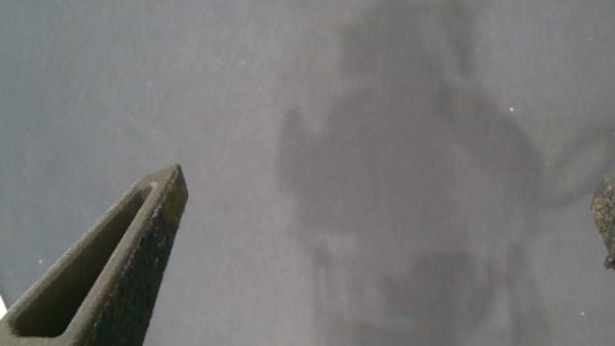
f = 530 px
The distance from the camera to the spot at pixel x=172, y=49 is 26.8 centimeters.
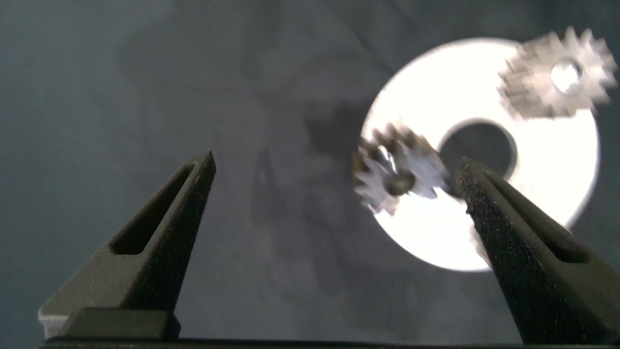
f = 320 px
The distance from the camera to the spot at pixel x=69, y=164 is 21.1 centimeters.
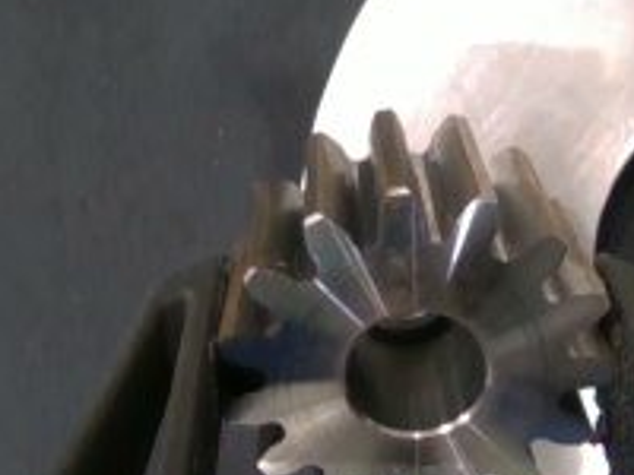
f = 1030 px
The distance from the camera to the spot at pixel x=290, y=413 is 11.1 centimeters.
